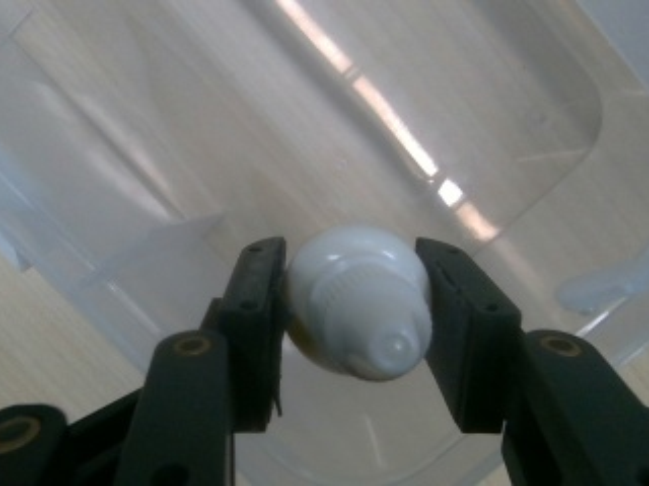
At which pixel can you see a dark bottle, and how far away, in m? I can't see the dark bottle here.
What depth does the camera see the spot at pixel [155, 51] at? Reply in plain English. 0.194 metres.
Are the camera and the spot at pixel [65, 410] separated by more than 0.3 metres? No
